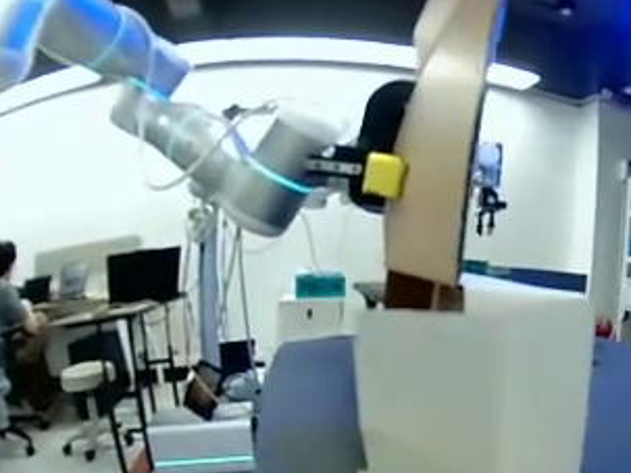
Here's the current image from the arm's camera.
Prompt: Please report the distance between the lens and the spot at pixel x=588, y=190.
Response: Roughly 129.2 in.

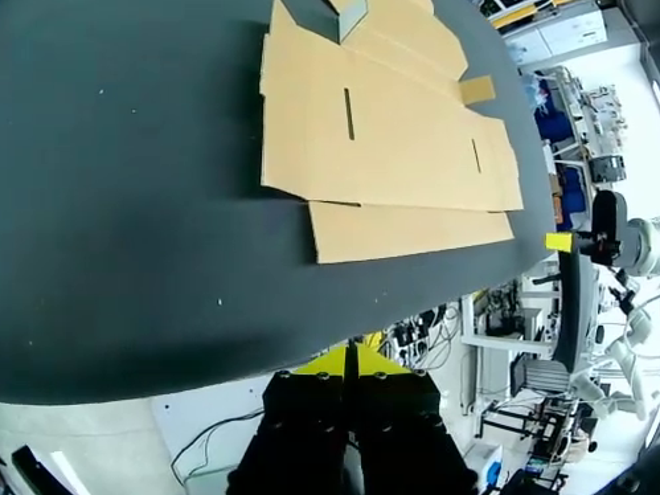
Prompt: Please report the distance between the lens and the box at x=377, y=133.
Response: Roughly 7.8 in.

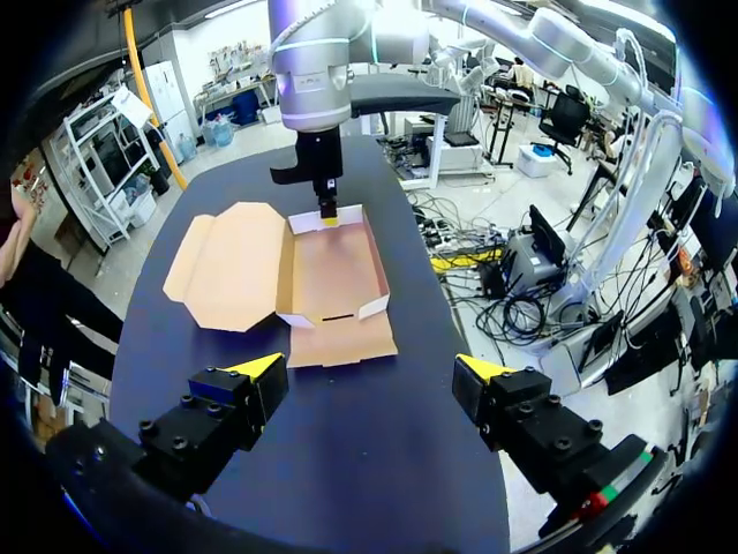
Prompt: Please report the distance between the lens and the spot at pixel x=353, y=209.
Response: Roughly 16.8 in.

